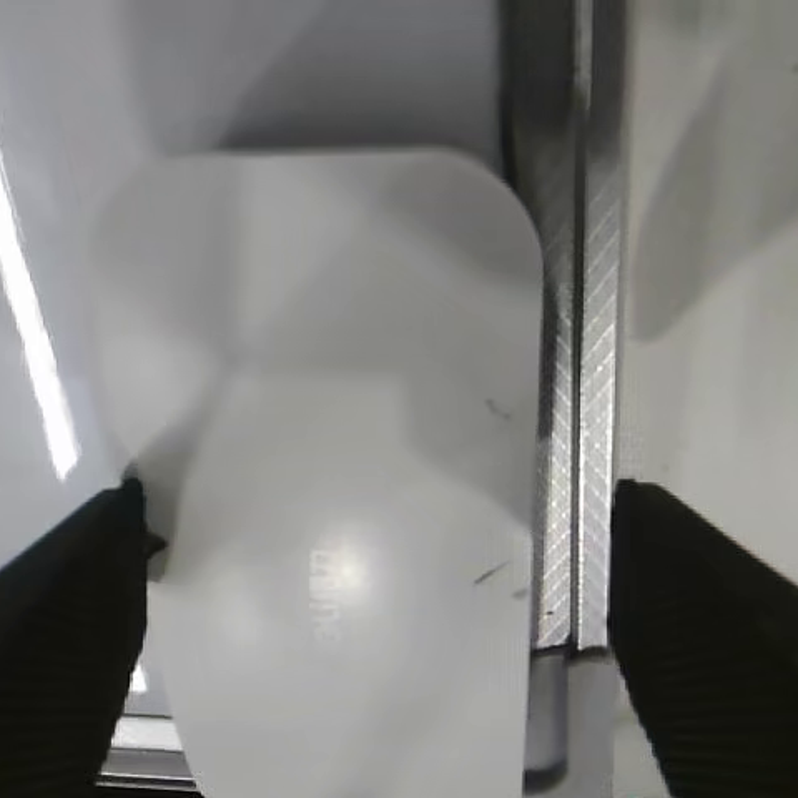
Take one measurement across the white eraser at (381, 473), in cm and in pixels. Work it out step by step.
Actual size ≈ 5.8 cm
Edge pixels: (140, 473), (534, 473)
Size in the image = 534 - 140 = 394 px
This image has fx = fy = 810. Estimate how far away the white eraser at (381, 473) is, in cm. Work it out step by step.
Depth = focal length · actual size / size in the image = 810 · 5.8 / 394 = 11.9 cm
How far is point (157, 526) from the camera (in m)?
0.126
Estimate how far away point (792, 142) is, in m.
0.127
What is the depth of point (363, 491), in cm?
11.8
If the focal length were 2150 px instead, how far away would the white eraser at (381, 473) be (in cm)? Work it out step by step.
Depth = focal length · actual size / size in the image = 2150 · 5.8 / 394 = 31.6 cm
